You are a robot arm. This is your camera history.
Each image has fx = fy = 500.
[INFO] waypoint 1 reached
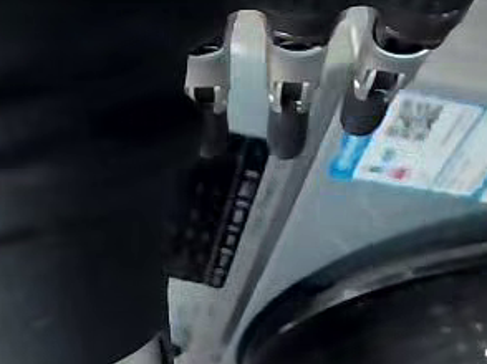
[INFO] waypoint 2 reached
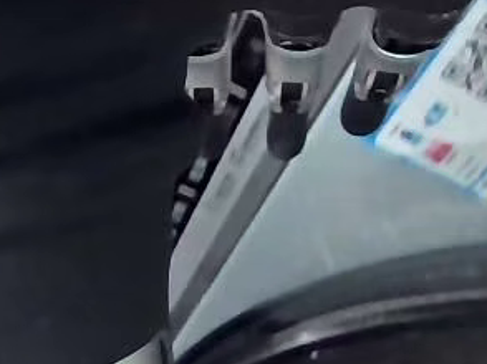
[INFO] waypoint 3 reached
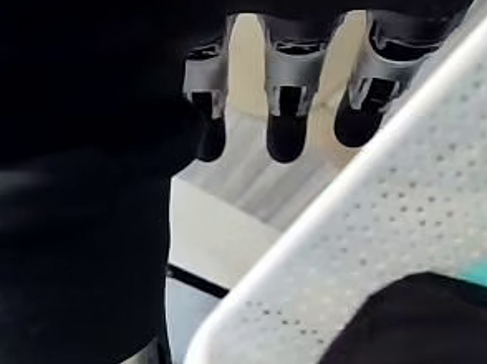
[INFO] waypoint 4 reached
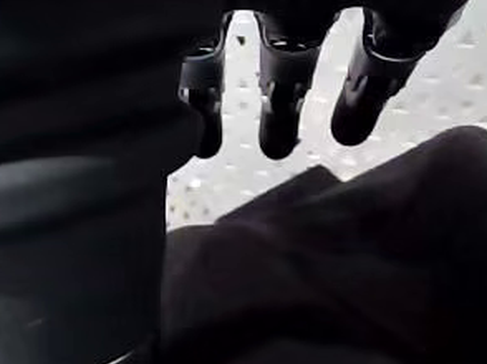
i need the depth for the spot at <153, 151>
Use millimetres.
61 millimeters
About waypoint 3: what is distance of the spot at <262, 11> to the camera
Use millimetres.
80 millimeters
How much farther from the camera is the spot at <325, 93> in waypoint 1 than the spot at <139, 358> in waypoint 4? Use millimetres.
203 millimeters
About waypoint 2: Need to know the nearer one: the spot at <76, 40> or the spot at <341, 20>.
The spot at <76, 40>
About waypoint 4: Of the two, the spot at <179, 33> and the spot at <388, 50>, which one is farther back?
The spot at <388, 50>
